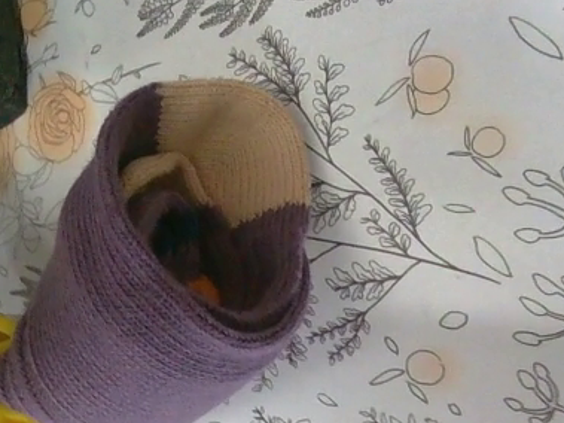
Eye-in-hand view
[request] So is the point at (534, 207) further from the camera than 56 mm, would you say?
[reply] Yep.
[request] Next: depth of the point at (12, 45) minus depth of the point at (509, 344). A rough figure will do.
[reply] Approx. 54 mm.
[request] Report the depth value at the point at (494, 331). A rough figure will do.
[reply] Approx. 138 mm.
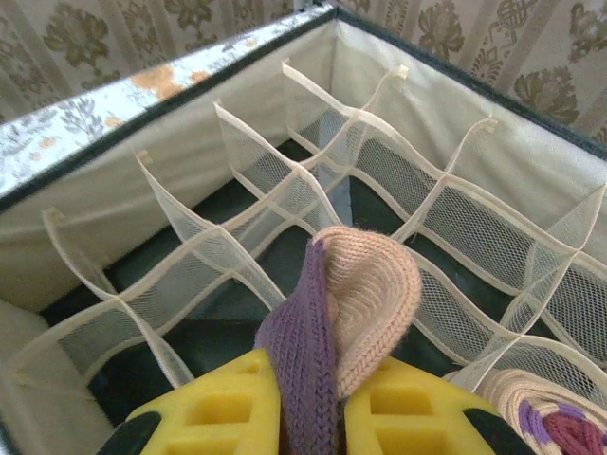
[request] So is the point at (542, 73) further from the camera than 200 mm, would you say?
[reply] Yep.
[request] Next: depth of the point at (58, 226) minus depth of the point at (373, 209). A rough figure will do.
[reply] Approx. -92 mm.
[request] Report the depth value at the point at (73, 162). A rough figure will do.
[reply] Approx. 210 mm.
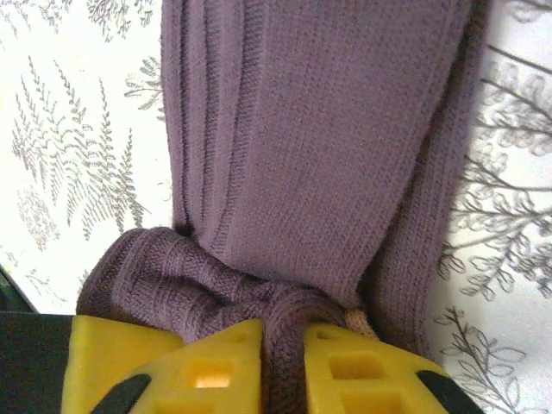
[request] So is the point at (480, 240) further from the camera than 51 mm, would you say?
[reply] Yep.
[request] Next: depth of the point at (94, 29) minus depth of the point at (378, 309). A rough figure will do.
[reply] Approx. 51 mm.
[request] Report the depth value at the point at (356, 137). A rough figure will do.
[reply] Approx. 76 mm.
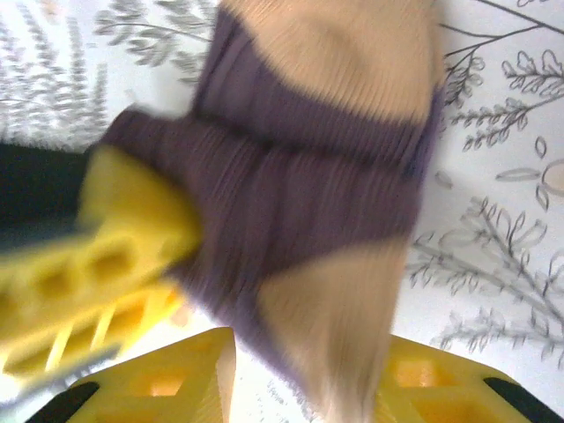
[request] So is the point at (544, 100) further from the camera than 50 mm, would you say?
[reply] Yep.
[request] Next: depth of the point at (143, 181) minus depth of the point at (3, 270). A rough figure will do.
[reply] Approx. 29 mm.
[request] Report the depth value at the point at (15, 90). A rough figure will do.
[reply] Approx. 201 mm.
